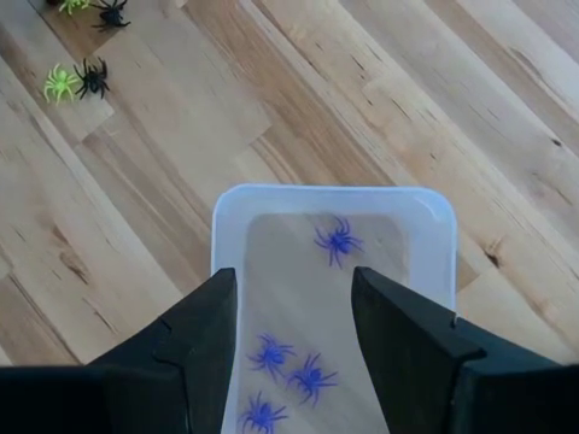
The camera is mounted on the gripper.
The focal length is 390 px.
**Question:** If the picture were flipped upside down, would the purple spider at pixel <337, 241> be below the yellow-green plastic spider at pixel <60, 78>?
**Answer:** no

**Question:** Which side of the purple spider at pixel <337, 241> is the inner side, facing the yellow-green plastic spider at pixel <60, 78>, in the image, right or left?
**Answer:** left

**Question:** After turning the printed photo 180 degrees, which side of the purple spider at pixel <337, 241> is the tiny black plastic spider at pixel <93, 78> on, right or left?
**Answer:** right

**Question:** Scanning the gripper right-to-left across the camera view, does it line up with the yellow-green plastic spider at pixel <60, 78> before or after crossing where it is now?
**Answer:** after

